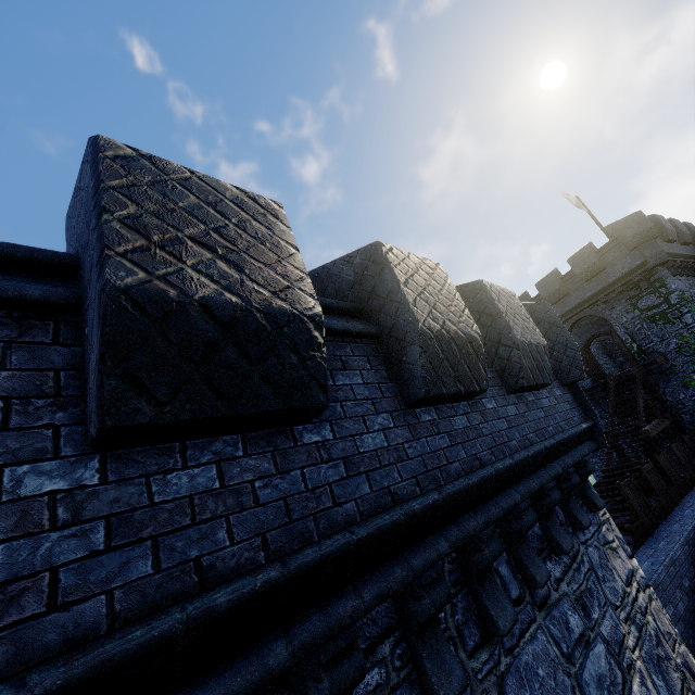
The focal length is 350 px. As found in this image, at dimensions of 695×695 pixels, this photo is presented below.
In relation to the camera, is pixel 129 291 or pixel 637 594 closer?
pixel 129 291

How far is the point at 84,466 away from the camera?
1.66m

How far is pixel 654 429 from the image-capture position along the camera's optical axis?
15.9m

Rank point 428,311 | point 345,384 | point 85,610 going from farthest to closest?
point 428,311
point 345,384
point 85,610

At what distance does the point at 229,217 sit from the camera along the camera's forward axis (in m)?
2.44

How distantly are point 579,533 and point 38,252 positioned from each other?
23.7 feet

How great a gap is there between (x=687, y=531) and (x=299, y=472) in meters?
14.4

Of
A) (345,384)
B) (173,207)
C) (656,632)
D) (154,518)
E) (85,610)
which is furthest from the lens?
(656,632)

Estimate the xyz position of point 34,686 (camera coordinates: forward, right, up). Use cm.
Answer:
(121, -109, -118)

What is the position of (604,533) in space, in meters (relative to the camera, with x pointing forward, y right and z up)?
(5.93, 4.39, -3.18)

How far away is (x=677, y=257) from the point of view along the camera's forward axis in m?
20.1

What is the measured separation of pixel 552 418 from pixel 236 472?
18.2 feet

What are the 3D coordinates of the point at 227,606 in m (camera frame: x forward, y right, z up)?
(1.68, -0.58, -1.25)

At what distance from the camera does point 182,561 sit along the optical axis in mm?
1704

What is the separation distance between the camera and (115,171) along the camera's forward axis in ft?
6.62

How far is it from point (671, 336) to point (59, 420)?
2584 cm

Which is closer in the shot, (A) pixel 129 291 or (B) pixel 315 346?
(A) pixel 129 291

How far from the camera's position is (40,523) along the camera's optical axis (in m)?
1.47

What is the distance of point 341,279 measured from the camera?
4.22 m

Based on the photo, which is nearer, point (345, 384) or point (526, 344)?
point (345, 384)

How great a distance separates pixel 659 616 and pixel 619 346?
20.2 meters

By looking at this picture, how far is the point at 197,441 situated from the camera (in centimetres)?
204

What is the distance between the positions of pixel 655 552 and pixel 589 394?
47.5ft
